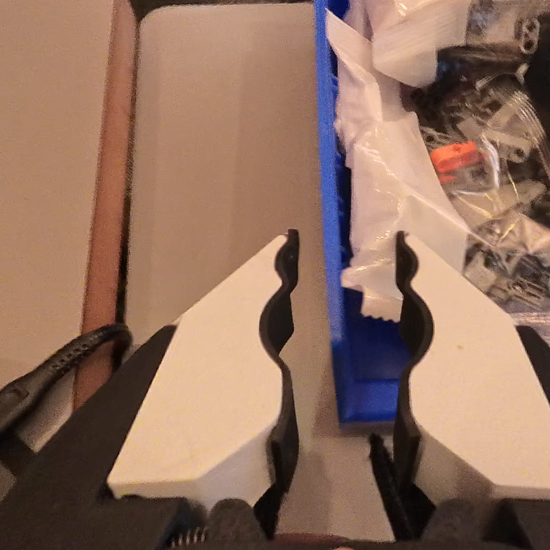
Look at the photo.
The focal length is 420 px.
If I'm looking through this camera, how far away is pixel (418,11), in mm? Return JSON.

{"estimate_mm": 182}

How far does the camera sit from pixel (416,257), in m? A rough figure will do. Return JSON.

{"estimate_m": 0.11}

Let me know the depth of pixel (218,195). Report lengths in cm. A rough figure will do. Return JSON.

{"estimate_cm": 27}

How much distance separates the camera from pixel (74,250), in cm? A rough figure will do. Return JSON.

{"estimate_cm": 22}

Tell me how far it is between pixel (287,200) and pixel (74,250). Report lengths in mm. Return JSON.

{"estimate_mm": 117}

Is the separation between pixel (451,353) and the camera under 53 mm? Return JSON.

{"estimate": false}

